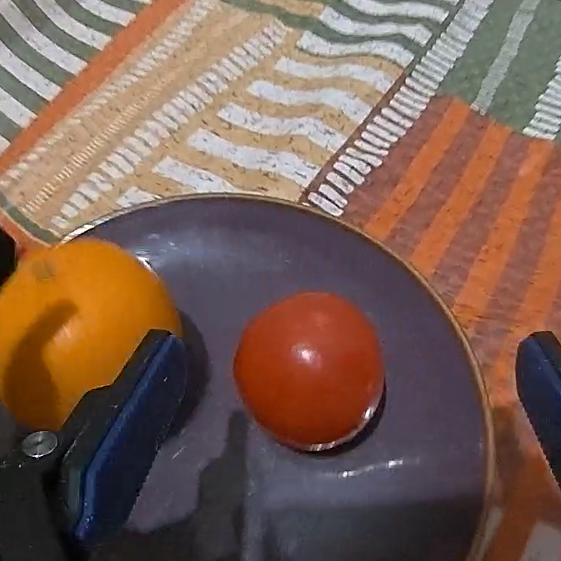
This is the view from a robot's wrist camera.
Wedging a spacer between the tomato near (309, 367) and the orange near (76, 325), should it be placed just right or left of the tomato near (309, 367) in the image?
(a) right (b) left

b

After rotating the photo 90 degrees clockwise, is the tomato near (309, 367) lower or higher than the orange near (76, 325)?
(a) lower (b) higher

a

